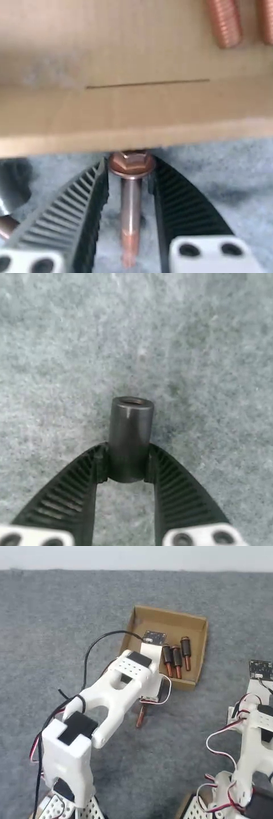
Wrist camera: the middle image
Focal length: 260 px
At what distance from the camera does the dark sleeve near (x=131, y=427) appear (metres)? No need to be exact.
Approximately 0.11 metres
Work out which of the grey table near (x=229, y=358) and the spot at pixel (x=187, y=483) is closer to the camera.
The spot at pixel (x=187, y=483)
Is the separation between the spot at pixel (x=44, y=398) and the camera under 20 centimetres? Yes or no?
Yes
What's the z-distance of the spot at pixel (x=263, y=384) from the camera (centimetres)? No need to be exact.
Approximately 12 centimetres
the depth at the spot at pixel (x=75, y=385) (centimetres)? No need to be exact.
Approximately 12 centimetres
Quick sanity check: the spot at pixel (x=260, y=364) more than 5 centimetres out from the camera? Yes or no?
Yes
